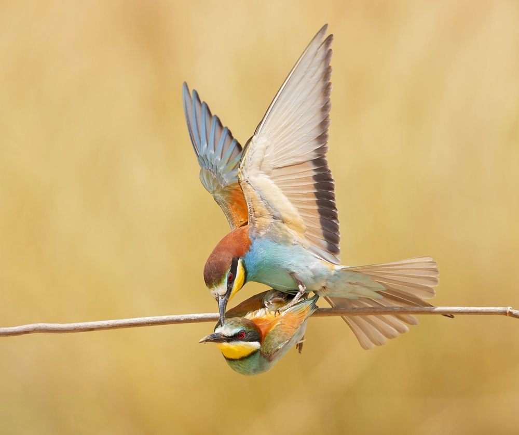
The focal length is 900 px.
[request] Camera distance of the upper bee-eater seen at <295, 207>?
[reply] Somewhere near 0.674 metres.
